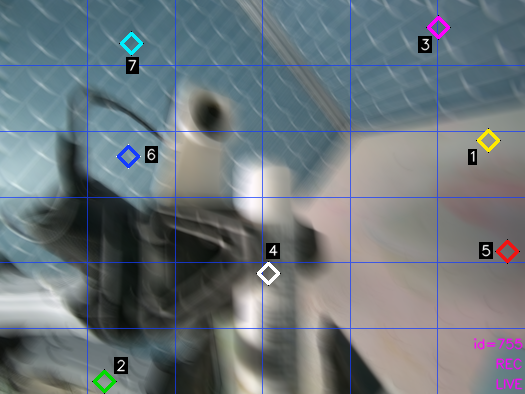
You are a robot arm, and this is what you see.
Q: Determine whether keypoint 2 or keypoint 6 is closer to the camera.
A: keypoint 2
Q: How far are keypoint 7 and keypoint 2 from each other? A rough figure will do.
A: 27 inches
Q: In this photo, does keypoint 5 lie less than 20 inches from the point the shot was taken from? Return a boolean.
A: true
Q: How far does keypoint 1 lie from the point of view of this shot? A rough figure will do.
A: 14 inches
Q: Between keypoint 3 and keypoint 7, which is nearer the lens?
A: keypoint 3
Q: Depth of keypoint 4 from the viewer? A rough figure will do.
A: 3 inches
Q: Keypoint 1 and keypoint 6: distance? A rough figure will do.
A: 31 inches
